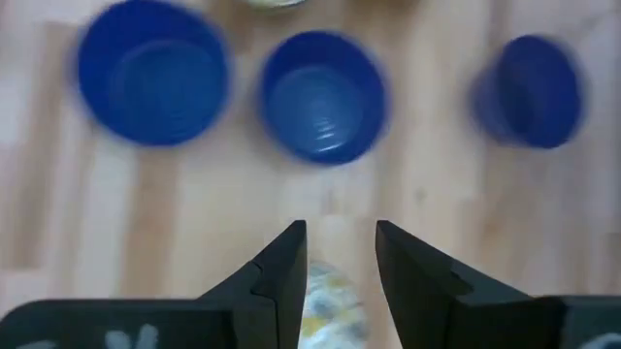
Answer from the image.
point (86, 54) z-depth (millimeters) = 240
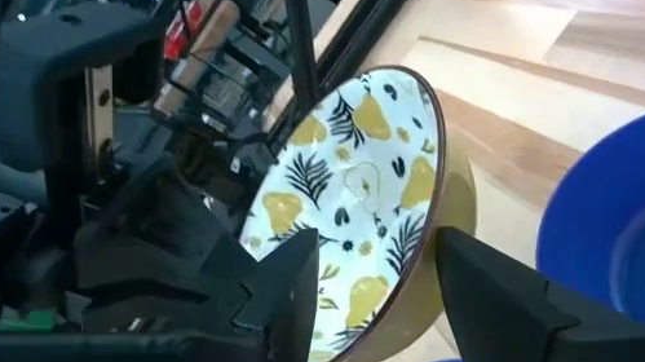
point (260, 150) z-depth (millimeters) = 537
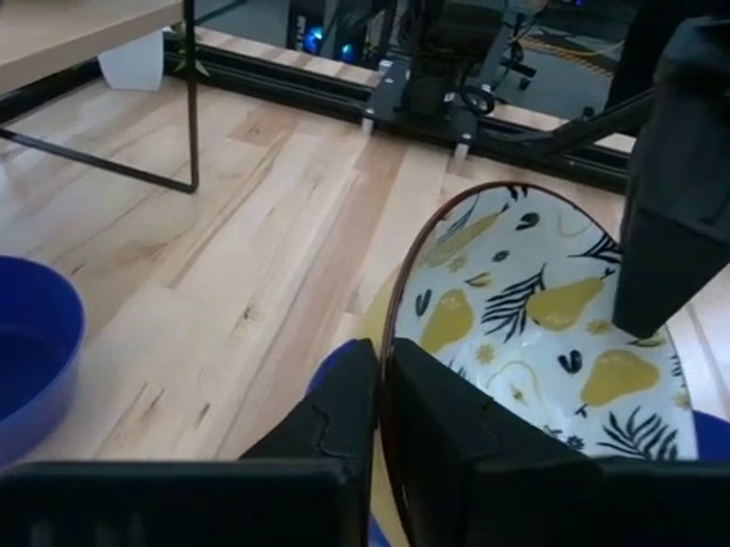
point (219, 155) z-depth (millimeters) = 467
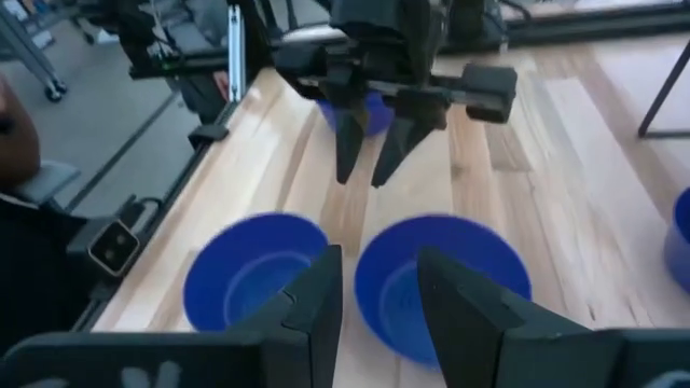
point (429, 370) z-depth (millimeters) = 242
